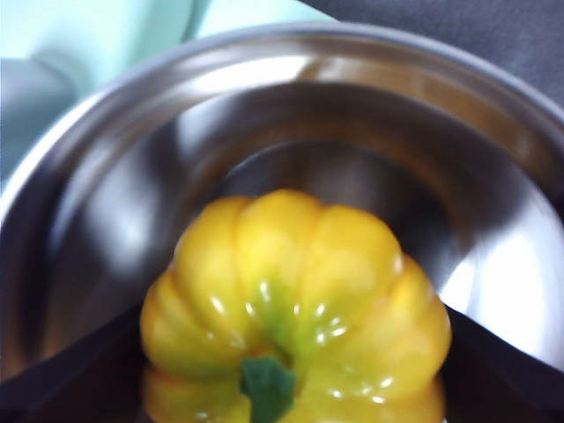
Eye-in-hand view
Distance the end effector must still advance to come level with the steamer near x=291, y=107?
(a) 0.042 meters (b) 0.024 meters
b

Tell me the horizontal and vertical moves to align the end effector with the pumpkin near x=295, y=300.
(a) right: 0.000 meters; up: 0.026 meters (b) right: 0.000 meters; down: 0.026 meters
a

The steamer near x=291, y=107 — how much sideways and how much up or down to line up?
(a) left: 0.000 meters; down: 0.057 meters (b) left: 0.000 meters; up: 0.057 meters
b

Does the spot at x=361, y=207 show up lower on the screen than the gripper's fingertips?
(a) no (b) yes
a

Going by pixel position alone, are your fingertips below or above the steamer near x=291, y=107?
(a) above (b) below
b

